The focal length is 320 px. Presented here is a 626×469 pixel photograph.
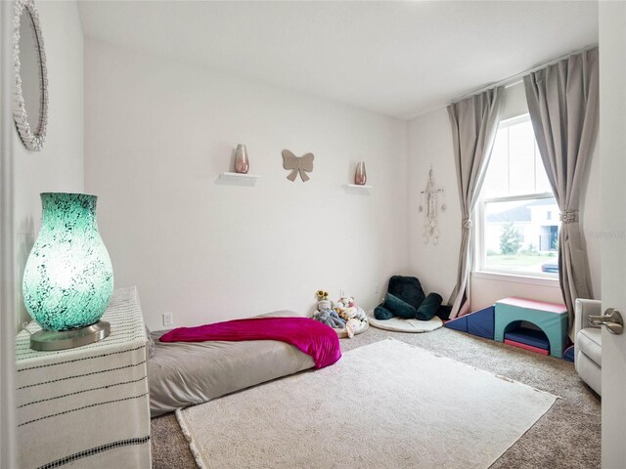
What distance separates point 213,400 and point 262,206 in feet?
6.19

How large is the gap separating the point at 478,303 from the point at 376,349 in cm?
157

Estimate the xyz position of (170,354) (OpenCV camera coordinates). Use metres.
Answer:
(-0.99, 0.83, 2.23)

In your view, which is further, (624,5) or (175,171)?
(175,171)

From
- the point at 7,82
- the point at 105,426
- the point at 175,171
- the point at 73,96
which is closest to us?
the point at 7,82

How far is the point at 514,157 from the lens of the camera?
3.51 metres

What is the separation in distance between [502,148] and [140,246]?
390 centimetres

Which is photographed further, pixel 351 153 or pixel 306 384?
pixel 351 153

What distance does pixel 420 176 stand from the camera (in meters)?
4.43

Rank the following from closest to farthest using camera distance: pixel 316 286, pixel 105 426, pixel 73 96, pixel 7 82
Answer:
pixel 7 82 → pixel 105 426 → pixel 73 96 → pixel 316 286

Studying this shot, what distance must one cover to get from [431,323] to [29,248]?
144 inches

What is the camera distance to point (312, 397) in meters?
2.19

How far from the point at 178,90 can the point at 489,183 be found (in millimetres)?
3479

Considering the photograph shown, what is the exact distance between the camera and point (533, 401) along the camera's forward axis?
2102 mm

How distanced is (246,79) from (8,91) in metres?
3.01

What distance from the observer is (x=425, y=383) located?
2.37 m

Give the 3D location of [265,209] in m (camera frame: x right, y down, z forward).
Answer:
(-0.51, -0.27, 3.41)

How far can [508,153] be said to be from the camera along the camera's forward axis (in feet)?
11.7

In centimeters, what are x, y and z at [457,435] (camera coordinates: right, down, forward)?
(79, 110, 176)

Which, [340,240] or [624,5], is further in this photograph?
[340,240]

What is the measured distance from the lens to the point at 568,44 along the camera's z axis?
271 cm

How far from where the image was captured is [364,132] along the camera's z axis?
13.7 ft

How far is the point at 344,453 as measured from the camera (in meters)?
1.63
